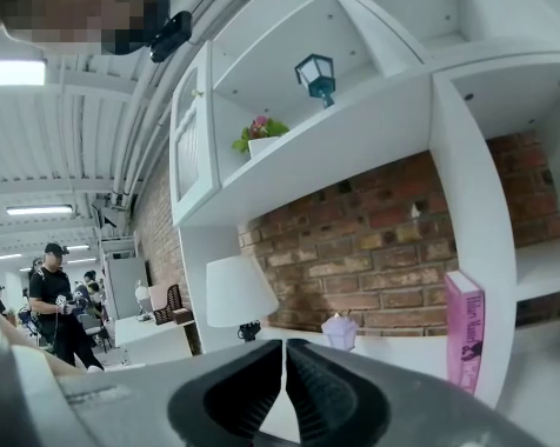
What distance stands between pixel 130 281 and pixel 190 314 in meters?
1.46

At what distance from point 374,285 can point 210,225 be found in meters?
0.60

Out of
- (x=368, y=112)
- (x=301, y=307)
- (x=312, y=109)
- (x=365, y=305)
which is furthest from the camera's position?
(x=301, y=307)

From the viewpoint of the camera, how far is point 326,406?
0.06 m

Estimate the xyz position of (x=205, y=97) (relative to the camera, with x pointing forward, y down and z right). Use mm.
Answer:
(431, -354, -204)

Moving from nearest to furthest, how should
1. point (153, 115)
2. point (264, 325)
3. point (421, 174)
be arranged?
1. point (421, 174)
2. point (264, 325)
3. point (153, 115)

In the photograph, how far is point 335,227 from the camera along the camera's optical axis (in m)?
0.54

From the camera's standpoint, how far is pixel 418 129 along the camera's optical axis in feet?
0.83

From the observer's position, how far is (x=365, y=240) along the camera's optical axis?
1.576ft

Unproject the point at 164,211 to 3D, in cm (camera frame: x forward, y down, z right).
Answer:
(162.1, -14.9, -115.6)

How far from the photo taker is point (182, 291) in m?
1.35

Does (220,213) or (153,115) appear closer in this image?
(220,213)

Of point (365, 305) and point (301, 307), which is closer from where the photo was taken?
point (365, 305)

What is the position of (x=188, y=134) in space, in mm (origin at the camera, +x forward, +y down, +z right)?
(513, -287, -286)

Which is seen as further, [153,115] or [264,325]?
[153,115]

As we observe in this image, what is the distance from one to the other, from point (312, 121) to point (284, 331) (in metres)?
0.62

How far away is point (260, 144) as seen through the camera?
370mm

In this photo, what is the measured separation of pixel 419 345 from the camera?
0.950 ft

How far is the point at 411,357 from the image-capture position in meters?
0.29

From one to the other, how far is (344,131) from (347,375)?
0.984 ft

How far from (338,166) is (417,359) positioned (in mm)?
499

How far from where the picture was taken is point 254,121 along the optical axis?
39.7cm

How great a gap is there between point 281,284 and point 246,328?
24.3 centimetres
